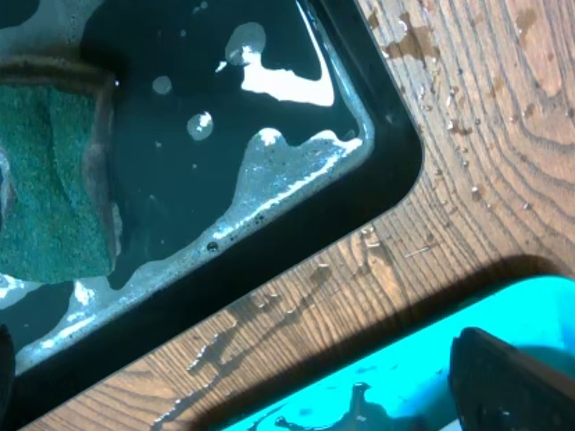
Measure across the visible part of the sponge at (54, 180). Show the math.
Physical size ≈ 10.0 cm
Opposite edges: (35, 54), (70, 279)
Size in pixels = √((70 - 35)² + (279 - 54)²) = 228 px
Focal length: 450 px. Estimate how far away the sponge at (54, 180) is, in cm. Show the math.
Depth = focal length · physical size / size in pixels = 450 · 10.0 / 228 = 19.7 cm
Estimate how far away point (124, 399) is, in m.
0.287
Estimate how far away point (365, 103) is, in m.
0.212
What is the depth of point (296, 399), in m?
0.293
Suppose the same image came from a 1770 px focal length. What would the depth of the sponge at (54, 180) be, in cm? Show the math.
Depth = focal length · physical size / size in pixels = 1770 · 10.0 / 228 = 77.6 cm
